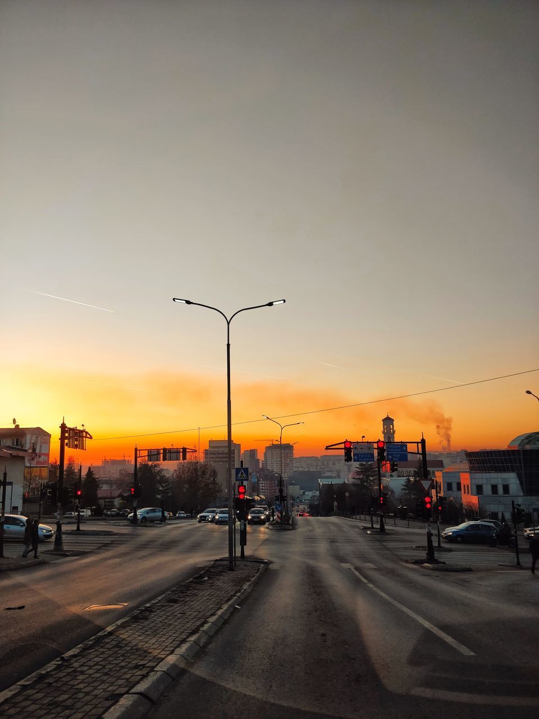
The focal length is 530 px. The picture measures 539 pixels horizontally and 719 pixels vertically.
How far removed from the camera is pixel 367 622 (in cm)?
1112

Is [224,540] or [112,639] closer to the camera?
[112,639]

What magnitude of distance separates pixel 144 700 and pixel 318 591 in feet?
33.7

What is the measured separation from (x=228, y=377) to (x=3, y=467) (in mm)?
48826

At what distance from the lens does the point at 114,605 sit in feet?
43.0

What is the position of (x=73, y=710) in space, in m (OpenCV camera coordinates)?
(-2.17, 3.88, 5.85)

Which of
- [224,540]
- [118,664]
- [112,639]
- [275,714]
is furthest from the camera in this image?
[224,540]

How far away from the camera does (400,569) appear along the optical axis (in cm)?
2192

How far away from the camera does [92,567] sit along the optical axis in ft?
70.3

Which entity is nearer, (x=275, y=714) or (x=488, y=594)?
(x=275, y=714)

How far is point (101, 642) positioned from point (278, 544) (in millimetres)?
26421

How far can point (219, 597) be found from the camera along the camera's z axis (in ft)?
44.0

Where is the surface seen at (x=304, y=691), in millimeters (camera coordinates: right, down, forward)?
(458, 4323, 6891)

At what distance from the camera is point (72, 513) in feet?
260

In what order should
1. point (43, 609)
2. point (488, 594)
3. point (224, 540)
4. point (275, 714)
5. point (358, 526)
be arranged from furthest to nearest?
point (358, 526) > point (224, 540) > point (488, 594) > point (43, 609) > point (275, 714)

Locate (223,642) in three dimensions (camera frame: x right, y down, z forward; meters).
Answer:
(-0.82, 5.00, 9.34)

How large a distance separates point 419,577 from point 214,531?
85.4 feet

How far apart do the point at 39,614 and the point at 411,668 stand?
8485mm

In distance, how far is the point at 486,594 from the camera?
1525 centimetres

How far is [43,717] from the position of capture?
5699 mm

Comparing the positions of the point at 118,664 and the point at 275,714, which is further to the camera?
the point at 118,664

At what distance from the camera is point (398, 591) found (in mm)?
15617

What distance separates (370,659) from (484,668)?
66.2 inches
